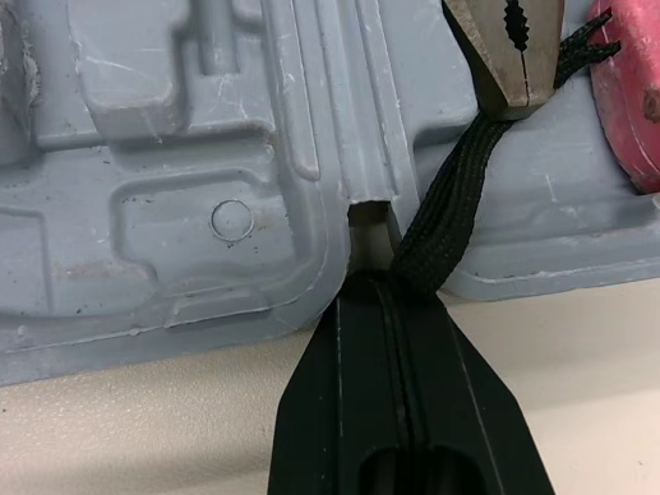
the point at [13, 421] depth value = 8.6 cm.
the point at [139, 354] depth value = 8.0 cm.
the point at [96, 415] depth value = 8.8 cm.
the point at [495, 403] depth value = 6.3 cm.
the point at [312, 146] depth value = 9.0 cm.
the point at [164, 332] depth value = 8.2 cm.
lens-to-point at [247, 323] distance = 8.3 cm.
